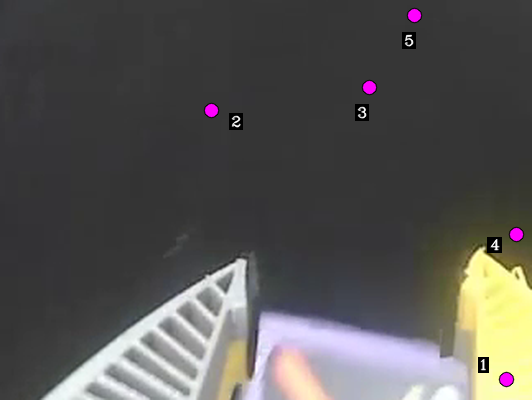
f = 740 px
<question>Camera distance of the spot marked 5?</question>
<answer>~16.7 inches</answer>
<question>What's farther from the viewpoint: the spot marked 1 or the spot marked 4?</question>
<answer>the spot marked 4</answer>
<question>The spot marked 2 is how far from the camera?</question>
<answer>~15.7 inches</answer>
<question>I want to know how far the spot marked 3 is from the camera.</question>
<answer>~16.2 inches</answer>
